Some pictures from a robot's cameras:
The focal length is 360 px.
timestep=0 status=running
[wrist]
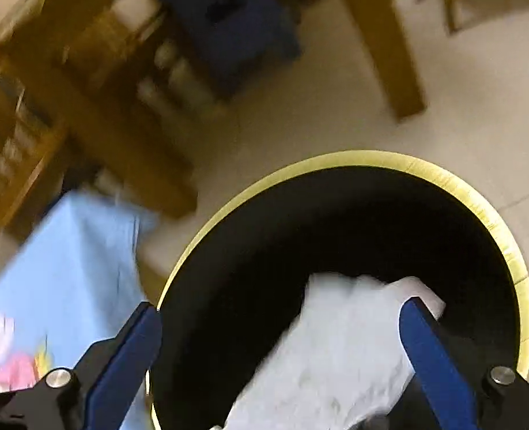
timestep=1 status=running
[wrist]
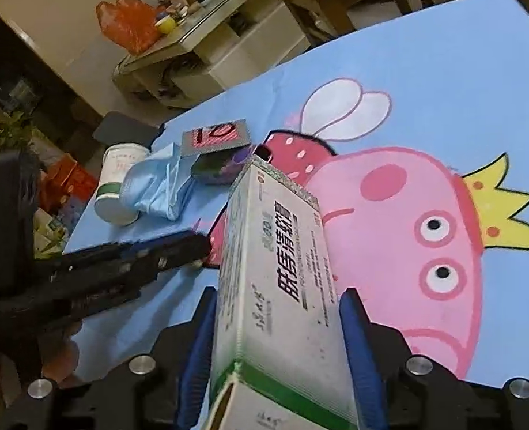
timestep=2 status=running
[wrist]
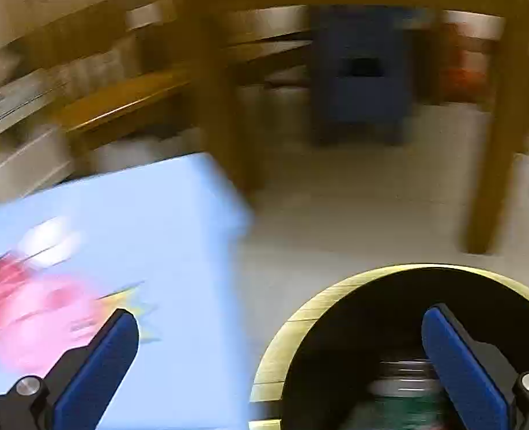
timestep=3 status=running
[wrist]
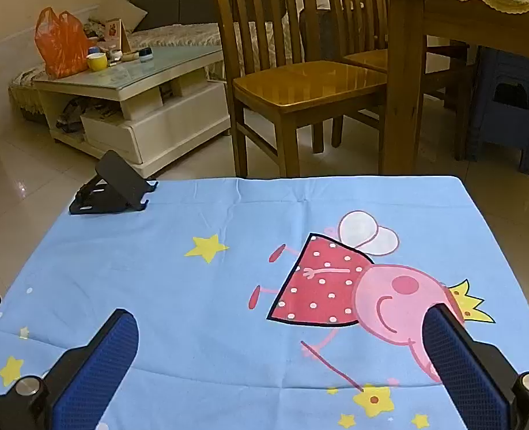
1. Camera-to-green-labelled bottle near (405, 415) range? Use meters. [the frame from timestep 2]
Roughly 0.275 m.
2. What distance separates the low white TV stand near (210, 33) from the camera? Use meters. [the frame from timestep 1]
Roughly 1.313 m.
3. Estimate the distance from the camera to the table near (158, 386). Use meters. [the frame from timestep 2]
Roughly 0.193 m.
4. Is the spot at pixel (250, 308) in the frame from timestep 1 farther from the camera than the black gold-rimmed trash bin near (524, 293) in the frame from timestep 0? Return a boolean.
False
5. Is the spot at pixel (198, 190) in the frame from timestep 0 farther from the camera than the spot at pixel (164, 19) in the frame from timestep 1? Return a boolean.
False
